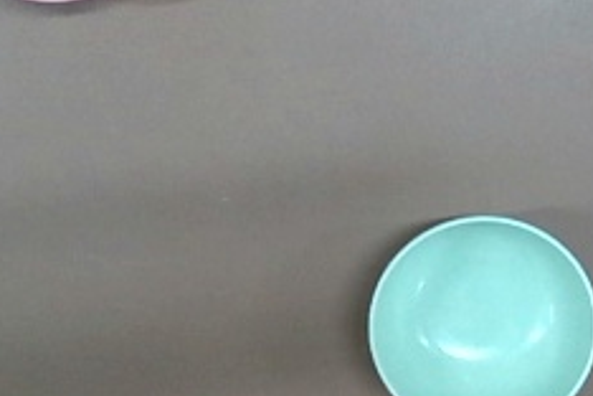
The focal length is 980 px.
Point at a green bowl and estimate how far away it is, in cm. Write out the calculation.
Position in the image: (482, 328)
Endpoints: (384, 277), (586, 378)
Size in the image = sqrt((586 - 384)^2 + (378 - 277)^2) = 226 px
Actual size ≈ 13.8 cm
Distance = focal length * actual size / size in the image = 980 * 13.8 / 226 = 59.8 cm
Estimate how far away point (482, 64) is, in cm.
59.4
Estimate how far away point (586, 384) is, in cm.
63.5
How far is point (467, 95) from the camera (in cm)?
59.8
